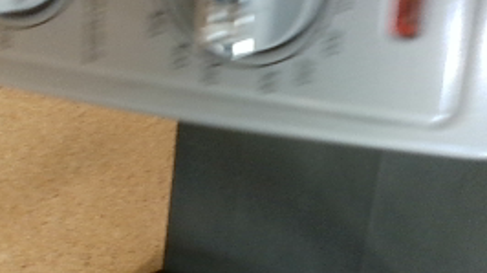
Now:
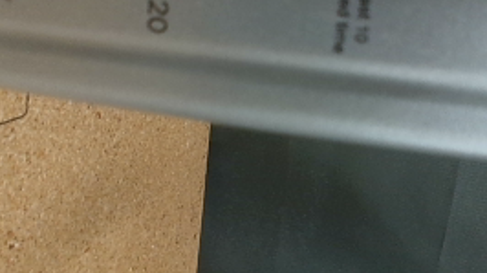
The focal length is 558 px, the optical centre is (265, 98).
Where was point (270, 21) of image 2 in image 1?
[59, 44]
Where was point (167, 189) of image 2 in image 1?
[134, 154]
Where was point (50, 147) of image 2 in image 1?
[22, 112]
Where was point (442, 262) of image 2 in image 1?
[370, 229]
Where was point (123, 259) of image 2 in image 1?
[90, 207]
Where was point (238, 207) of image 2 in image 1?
[203, 175]
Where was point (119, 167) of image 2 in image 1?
[86, 133]
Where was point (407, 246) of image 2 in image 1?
[341, 213]
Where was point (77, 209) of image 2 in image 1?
[47, 163]
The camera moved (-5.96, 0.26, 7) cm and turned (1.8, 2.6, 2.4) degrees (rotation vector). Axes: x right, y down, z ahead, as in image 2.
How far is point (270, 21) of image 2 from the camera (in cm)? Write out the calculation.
Same point in image 1: (59, 44)
Lens distortion: small
Corrected for the turn = (59, 44) rotated by (-1.8, -2.6, -2.4) degrees = (28, 70)
Shift in x = 28 - 270 = -242 px
Pixels from centre = 28 - 265 = -237 px
Depth = (focal length × move right - pixels from centre × move ahead) / shift = (558 × (-5.96) - (-237) × 7) / (-242) = (-3325.68 - (-1659)) / (-242) = -1666.68 / (-242) = 6.9 cm
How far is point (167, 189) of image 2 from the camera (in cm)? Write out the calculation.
Same point in image 1: (134, 154)
Lens distortion: small
Corrected for the turn = (134, 154) rotated by (-1.8, -2.6, -2.4) degrees = (109, 179)
Shift in x = 109 - 167 = -58 px
Pixels from centre = 109 - 265 = -156 px
Depth = (focal length × move right - pixels from centre × move ahead) / shift = (558 × (-5.96) - (-156) × 7) / (-58) = (-3325.68 - (-1092)) / (-58) = -2233.68 / (-58) = 38.5 cm
